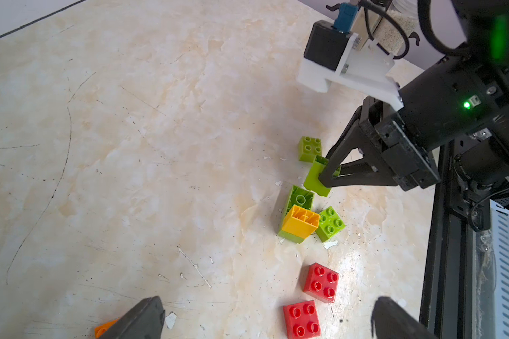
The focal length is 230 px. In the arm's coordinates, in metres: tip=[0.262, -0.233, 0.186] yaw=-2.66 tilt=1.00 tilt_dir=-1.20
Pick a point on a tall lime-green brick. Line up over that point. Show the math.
Tall lime-green brick: pixel (332, 225)
Where the gripper would land: (235, 317)
Offset right in the image ≈ 0.118 m
Offset up in the image ≈ 0.097 m
Image right, in the arm's axes = (cos(yaw), sin(yaw)) = (cos(-2.66), sin(-2.66)) = (-0.886, -0.463)
Image up, in the arm's axes = (-sin(yaw), cos(yaw)) = (0.463, -0.886)
Move = offset right × image right + offset up × image up = 0.118 × (-0.886, -0.463) + 0.097 × (0.463, -0.886) = (-0.060, -0.141) m
Target = tip + move = (0.262, -0.233) + (-0.060, -0.141) = (0.202, -0.374) m
Length of the move = √((-0.060)² + (-0.141)²) = 0.153 m
Already lined up (within 0.02 m)? 0.153 ≥ 0.02, so no
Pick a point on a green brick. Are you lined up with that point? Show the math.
Green brick: pixel (314, 185)
Where the gripper would land: (235, 317)
Offset right in the image ≈ 0.082 m
Offset up in the image ≈ 0.127 m
Image right, in the arm's axes = (cos(yaw), sin(yaw)) = (cos(-2.66), sin(-2.66)) = (-0.886, -0.463)
Image up, in the arm's axes = (-sin(yaw), cos(yaw)) = (0.463, -0.886)
Move = offset right × image right + offset up × image up = 0.082 × (-0.886, -0.463) + 0.127 × (0.463, -0.886) = (-0.014, -0.150) m
Target = tip + move = (0.262, -0.233) + (-0.014, -0.150) = (0.248, -0.383) m
Length of the move = √((-0.014)² + (-0.150)²) = 0.151 m
Lined up (within 0.02 m)? 0.151 ≥ 0.02, so no
